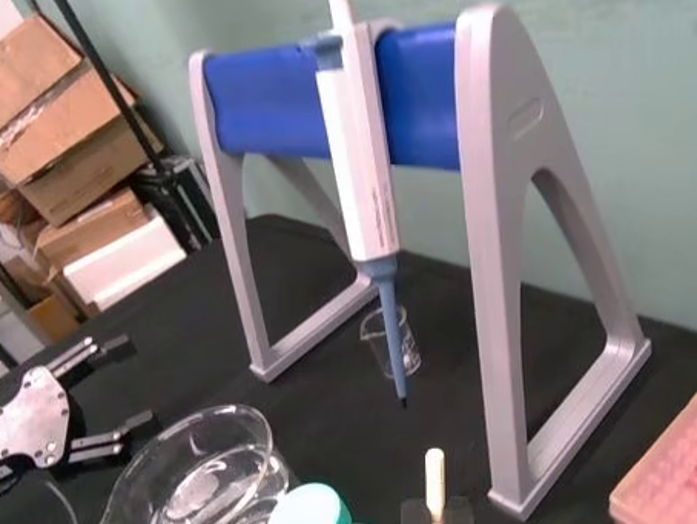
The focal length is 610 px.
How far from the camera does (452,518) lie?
154 millimetres

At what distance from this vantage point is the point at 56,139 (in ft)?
5.580

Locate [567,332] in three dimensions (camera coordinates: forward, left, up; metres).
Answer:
(0.475, -0.177, -0.057)

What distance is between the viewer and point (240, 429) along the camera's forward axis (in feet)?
1.139

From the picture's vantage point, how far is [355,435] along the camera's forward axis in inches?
18.31

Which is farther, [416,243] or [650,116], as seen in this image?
[416,243]

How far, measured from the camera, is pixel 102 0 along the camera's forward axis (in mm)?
1688

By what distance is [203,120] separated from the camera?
0.485 metres

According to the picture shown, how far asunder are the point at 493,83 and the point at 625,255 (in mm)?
621

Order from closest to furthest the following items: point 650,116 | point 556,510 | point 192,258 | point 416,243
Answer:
point 556,510, point 650,116, point 192,258, point 416,243

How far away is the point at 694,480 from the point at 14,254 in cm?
267.2

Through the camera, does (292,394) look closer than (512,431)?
No

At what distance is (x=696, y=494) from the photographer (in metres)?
0.269

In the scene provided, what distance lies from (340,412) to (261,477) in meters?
0.198

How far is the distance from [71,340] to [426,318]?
48.9 cm

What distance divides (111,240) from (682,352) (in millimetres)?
1657

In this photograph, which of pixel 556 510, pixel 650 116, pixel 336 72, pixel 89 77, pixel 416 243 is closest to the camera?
pixel 336 72

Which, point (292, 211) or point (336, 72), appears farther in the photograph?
point (292, 211)

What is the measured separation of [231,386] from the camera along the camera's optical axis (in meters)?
0.585

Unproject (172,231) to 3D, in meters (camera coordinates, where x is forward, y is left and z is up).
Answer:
(1.943, 0.543, 0.093)

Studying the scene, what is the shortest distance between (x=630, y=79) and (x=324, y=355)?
1.472ft

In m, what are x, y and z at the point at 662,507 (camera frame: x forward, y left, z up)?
(0.269, -0.150, -0.117)

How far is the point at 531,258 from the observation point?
3.130ft
